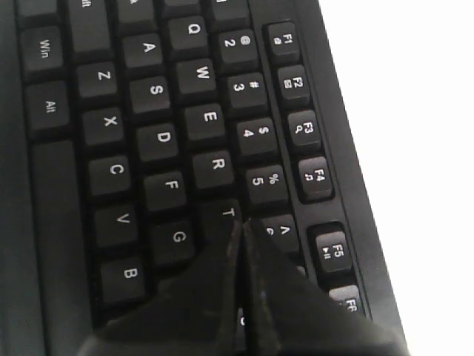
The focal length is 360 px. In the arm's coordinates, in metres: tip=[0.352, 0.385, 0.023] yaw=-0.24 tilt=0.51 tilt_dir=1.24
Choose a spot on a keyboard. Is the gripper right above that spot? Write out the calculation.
Keyboard: at (164, 122)
Going straight down, the gripper lands at: (238, 261)
Offset right in the image: about -0.029 m
Offset up in the image: about 0.052 m
Image right, in the arm's axes = (cos(yaw), sin(yaw)) = (cos(-0.24), sin(-0.24)) = (0.971, -0.238)
Image up, in the arm's axes = (-sin(yaw), cos(yaw)) = (0.238, 0.971)
Move = offset right * image right + offset up * image up = -0.029 * (0.971, -0.238) + 0.052 * (0.238, 0.971) = (-0.016, 0.057) m
Goal = tip + move = (0.352, 0.385) + (-0.016, 0.057) = (0.336, 0.442) m
Distance to move = sqrt((-0.016)^2 + 0.057^2) = 0.059 m
Lined up (within 0.02 m)? 0.059 >= 0.02, so no
